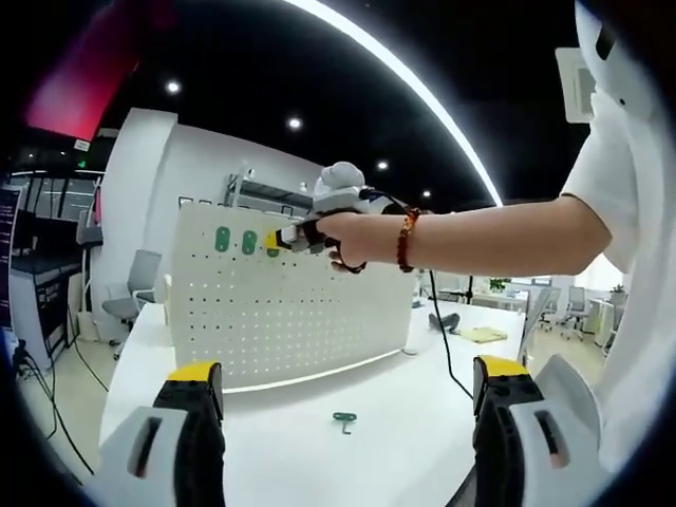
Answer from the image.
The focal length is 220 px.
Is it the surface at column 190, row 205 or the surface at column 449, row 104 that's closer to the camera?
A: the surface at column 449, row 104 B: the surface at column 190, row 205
B

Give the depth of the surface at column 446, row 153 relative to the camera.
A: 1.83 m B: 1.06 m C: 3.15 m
C

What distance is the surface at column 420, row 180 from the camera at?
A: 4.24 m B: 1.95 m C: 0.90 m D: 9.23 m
A

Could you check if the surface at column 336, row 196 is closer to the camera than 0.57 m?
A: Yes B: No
A

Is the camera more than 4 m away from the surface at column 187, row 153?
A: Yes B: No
B

